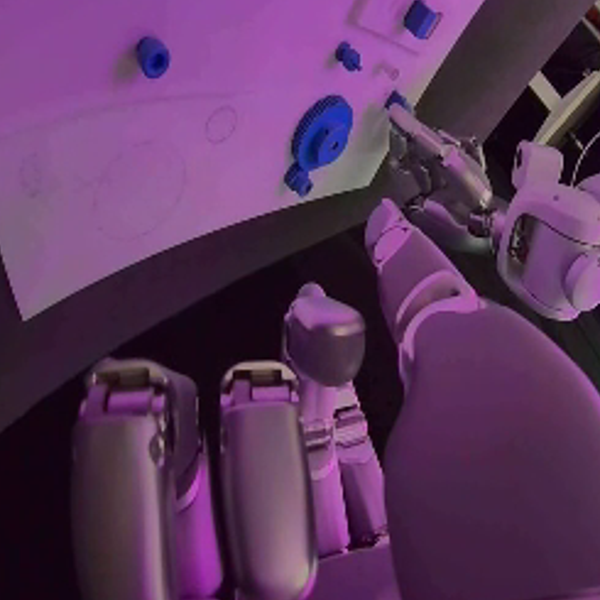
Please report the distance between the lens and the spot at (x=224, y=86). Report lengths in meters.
0.183 meters from the camera.
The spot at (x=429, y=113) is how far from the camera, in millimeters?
It's 391 millimeters away.
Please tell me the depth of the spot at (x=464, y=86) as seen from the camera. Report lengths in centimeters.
It's roughly 39.0 centimeters from the lens.
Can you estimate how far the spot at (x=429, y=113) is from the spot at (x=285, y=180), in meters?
Approximately 0.228 meters.
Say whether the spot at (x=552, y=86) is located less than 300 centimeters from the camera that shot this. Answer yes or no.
yes
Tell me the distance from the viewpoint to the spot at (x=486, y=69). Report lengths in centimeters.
I'd say 38.5 centimeters.
